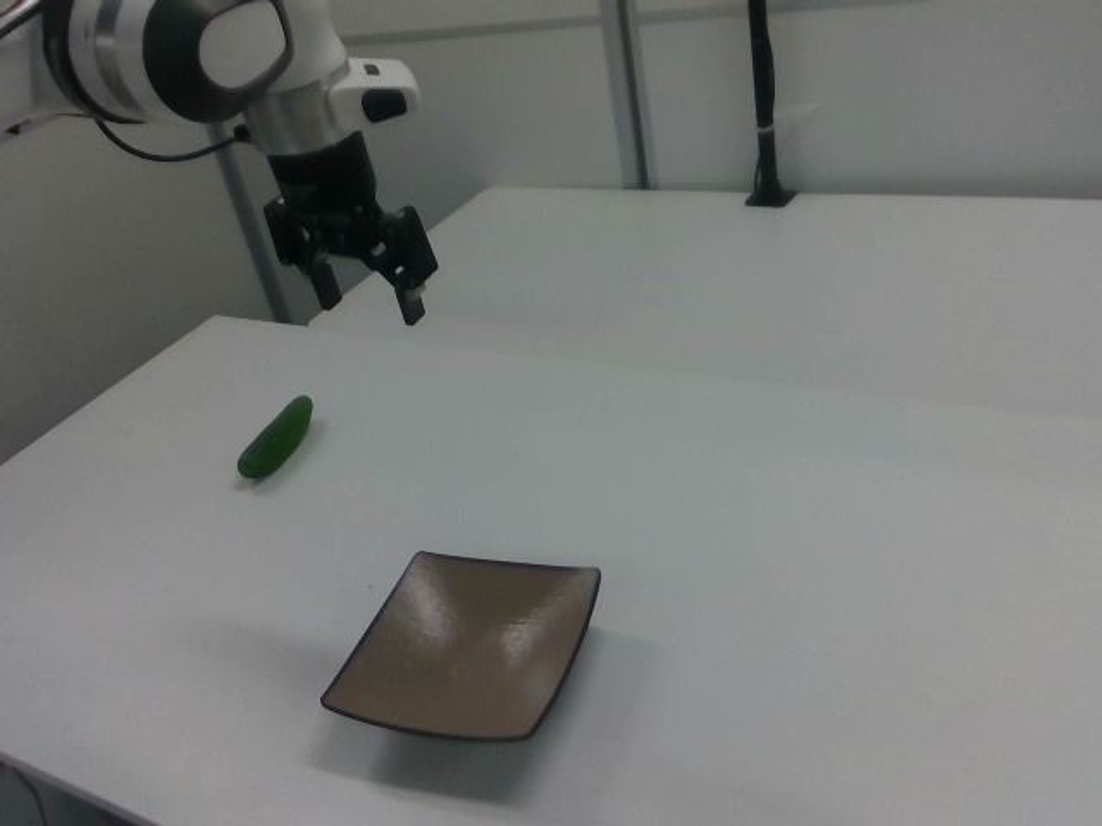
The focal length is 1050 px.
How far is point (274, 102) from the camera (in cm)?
74.5
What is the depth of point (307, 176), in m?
0.789
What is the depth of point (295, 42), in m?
0.724
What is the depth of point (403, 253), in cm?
82.5
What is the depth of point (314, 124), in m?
0.759
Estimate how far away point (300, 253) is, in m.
0.905
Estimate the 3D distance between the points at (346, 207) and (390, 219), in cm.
3.4
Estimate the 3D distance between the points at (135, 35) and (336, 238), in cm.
23.6
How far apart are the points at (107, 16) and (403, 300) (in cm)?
30.5
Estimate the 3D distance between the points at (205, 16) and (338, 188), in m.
0.179
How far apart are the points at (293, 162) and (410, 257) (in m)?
0.113
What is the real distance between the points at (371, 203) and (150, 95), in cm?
20.4
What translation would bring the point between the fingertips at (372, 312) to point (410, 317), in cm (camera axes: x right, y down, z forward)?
3.7, 0.8, -3.3
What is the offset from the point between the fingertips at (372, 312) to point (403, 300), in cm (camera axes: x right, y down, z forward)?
3.3, -0.6, -4.6
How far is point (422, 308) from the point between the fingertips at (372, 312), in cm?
5.7
